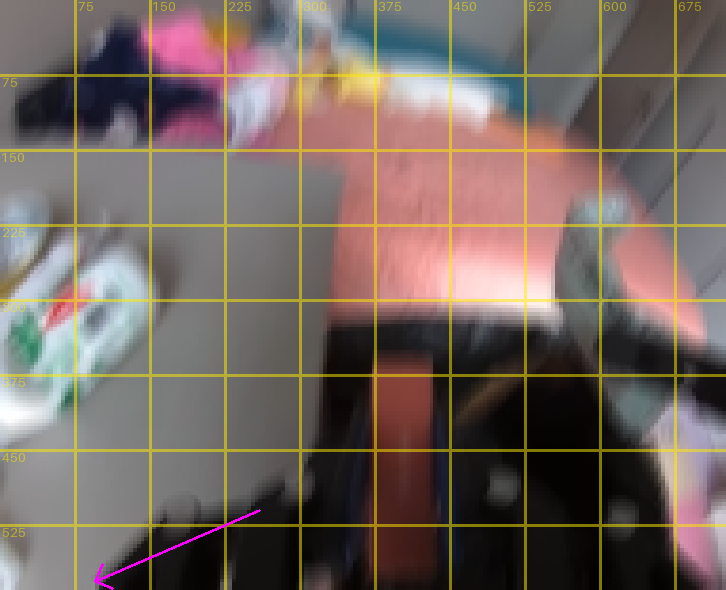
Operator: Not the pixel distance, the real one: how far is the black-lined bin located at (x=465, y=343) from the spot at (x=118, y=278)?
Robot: 348mm
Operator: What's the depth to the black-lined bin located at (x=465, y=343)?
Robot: 416mm
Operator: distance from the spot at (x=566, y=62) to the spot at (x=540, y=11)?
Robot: 670mm
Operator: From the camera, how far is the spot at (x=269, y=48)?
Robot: 1216mm
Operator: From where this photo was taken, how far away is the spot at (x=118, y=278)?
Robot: 182mm
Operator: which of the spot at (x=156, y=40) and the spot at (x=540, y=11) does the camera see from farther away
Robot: The spot at (x=540, y=11)
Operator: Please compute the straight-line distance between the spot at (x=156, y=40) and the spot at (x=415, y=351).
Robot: 572mm
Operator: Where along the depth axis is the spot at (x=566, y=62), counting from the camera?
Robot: 3219mm
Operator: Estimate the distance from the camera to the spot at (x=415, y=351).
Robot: 398mm
